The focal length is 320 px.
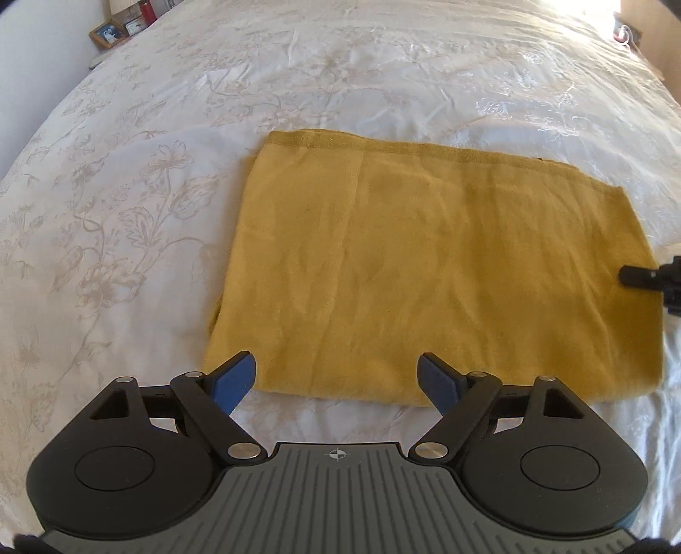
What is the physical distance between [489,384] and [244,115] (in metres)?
0.383

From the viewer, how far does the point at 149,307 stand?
241 millimetres

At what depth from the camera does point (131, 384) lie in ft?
0.266

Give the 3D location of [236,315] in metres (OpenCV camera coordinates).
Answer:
(-0.077, 0.023, 0.228)

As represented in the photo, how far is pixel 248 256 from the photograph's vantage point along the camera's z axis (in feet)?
0.810

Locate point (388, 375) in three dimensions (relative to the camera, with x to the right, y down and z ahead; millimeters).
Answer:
(32, 60, 203)

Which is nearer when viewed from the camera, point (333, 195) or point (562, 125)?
point (333, 195)

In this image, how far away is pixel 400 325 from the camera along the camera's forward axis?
0.218m

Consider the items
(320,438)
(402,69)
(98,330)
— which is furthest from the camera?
(402,69)

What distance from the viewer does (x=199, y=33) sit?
1.793ft

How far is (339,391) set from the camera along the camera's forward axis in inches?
7.91

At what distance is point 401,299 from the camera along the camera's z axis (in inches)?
8.91

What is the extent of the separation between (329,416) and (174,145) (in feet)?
1.144

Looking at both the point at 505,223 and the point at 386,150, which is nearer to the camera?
the point at 505,223

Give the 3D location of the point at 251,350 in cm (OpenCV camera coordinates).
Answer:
(-6.2, 4.7, 21.6)

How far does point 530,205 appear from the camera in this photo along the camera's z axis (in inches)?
9.92

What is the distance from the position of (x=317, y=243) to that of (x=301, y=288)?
4.0 centimetres

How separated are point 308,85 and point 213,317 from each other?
1.067 feet

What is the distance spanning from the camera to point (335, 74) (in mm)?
369

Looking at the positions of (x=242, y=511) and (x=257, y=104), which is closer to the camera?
(x=242, y=511)

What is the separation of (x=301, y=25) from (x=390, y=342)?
0.657 meters

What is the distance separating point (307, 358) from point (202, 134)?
29.5 cm

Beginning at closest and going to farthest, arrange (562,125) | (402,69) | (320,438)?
(320,438) → (562,125) → (402,69)
